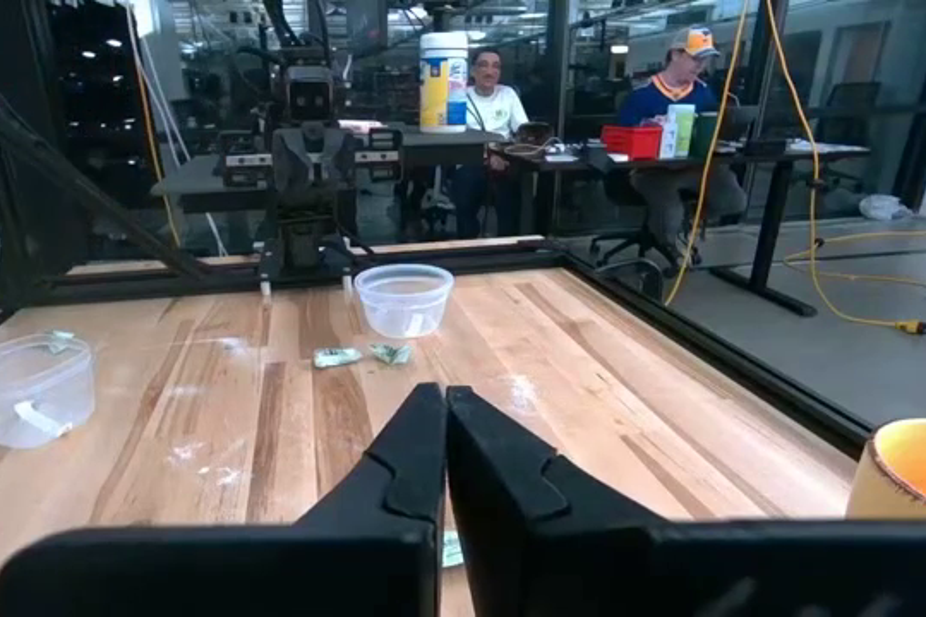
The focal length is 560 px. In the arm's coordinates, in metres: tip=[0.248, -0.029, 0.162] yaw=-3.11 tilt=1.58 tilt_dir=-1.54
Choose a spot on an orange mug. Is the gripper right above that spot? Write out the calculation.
Orange mug: at (873, 503)
Where the gripper would land: below the image
Gap right in the image ≈ 0.173 m
Gap up in the image ≈ 0.082 m
Image right, in the arm's axes = (cos(yaw), sin(yaw)) = (cos(-3.11), sin(-3.11)) = (-1.000, -0.032)
Image up, in the arm's axes = (-sin(yaw), cos(yaw)) = (0.032, -1.000)
Move = gap right * image right + gap up * image up = 0.173 * (-1.000, -0.032) + 0.082 * (0.032, -1.000) = (-0.170, -0.088) m
Target = tip + move = (0.248, -0.029) + (-0.170, -0.088) = (0.078, -0.117) m
Distance to move = sqrt((-0.170)^2 + (-0.088)^2) = 0.191 m
Lined up (within 0.02 m)? 0.191 >= 0.02, so no
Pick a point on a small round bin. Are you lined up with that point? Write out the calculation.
Small round bin: at (23, 384)
Where the gripper would land: below the image
Gap right in the image ≈ -0.283 m
Gap up in the image ≈ 0.253 m
Image right, in the arm's axes = (cos(yaw), sin(yaw)) = (cos(-3.11), sin(-3.11)) = (-1.000, -0.032)
Image up, in the arm's axes = (-sin(yaw), cos(yaw)) = (0.032, -1.000)
Move = gap right * image right + gap up * image up = -0.283 * (-1.000, -0.032) + 0.253 * (0.032, -1.000) = (0.291, -0.244) m
Target = tip + move = (0.248, -0.029) + (0.291, -0.244) = (0.539, -0.273) m
Distance to move = sqrt(0.291^2 + (-0.244)^2) = 0.380 m
Lined up (within 0.02 m)? 0.380 >= 0.02, so no
